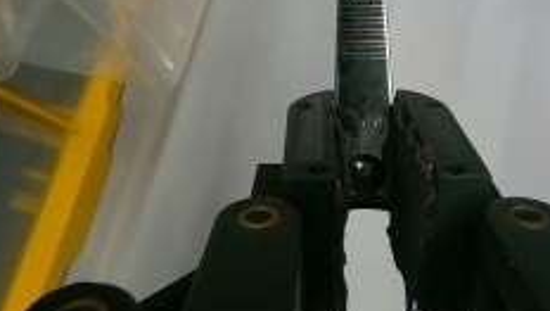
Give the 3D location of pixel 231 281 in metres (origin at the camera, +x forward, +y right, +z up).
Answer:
(0.062, -0.005, -0.015)

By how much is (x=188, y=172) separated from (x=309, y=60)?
0.089 m

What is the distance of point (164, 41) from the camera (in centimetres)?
29.9

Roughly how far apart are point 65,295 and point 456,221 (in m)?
0.053

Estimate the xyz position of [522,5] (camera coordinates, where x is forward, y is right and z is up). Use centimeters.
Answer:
(26.9, 13.7, 8.2)

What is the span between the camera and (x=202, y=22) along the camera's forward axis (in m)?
0.298

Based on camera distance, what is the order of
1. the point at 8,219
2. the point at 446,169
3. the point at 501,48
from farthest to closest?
the point at 501,48
the point at 8,219
the point at 446,169

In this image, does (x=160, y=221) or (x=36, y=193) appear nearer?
(x=36, y=193)

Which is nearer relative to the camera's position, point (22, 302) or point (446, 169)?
point (446, 169)

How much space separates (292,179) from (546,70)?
234 mm

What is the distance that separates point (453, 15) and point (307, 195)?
0.233 m

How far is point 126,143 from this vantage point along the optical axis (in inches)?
11.38

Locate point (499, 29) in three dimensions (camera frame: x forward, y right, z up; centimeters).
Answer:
(26.8, 12.3, 6.9)

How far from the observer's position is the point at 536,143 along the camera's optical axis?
253 millimetres

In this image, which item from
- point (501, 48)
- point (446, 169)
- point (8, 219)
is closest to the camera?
point (446, 169)

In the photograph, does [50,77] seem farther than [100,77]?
No

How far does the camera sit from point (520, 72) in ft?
0.859

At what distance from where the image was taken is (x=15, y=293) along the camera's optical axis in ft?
0.836

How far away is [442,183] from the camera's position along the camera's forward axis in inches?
2.91

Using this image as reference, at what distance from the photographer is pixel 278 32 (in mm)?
289

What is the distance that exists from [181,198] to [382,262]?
0.109 m

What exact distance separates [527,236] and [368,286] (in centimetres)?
19.3

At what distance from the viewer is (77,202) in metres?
0.264
